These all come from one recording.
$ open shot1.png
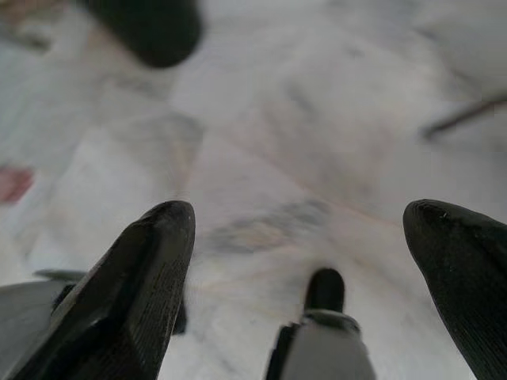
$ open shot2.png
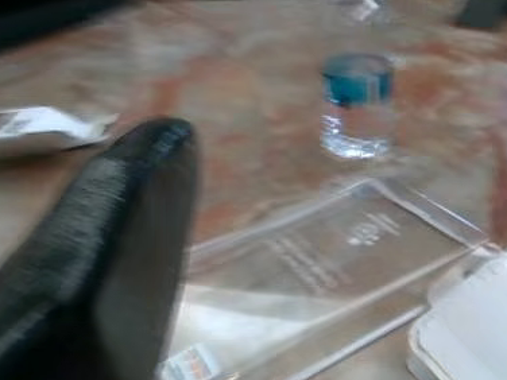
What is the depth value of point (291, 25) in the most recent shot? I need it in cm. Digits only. 77.3
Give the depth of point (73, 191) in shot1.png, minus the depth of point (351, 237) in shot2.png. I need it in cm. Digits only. 54.0
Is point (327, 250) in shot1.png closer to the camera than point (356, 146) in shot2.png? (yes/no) no
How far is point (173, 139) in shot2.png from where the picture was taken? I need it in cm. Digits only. 8.8
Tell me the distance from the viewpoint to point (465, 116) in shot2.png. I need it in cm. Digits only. 42.1
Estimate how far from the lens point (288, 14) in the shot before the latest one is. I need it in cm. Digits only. 84.4
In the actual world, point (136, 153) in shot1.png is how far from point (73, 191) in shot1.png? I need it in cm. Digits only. 19.8
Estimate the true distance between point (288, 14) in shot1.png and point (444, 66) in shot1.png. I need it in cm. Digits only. 43.1
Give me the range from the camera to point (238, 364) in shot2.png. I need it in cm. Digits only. 23.4
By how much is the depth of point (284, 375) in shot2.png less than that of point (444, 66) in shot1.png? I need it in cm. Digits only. 59.7
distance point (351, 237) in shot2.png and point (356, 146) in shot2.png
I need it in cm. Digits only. 9.3
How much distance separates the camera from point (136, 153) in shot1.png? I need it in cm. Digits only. 82.9
